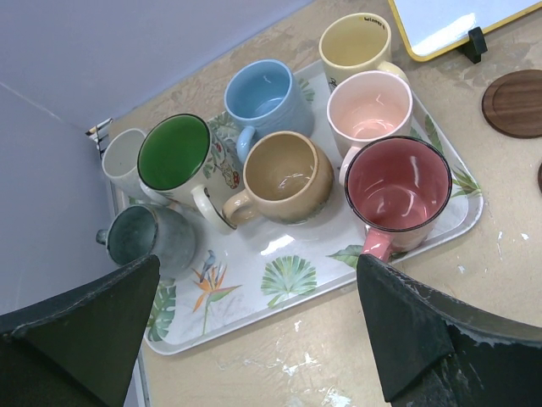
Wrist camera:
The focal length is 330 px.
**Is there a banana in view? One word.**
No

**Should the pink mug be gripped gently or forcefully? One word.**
Gently

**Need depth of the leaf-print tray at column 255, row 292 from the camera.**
Approx. 41.3 cm.

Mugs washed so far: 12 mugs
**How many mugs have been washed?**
12 mugs have been washed so far.

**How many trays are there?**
There is one tray.

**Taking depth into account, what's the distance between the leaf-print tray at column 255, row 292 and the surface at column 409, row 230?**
Approx. 21.9 cm.

